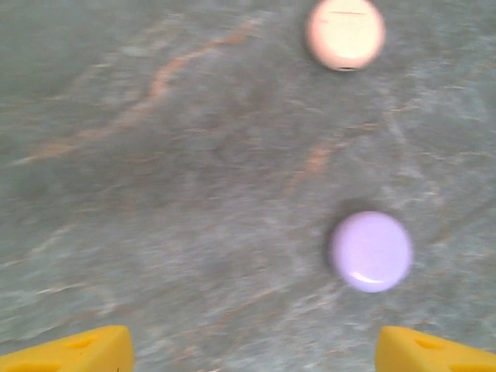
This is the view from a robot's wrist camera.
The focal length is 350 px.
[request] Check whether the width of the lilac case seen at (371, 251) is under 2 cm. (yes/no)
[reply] no
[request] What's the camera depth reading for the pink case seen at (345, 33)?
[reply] 22.4 cm
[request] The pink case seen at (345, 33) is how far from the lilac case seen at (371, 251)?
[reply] 14.0 cm
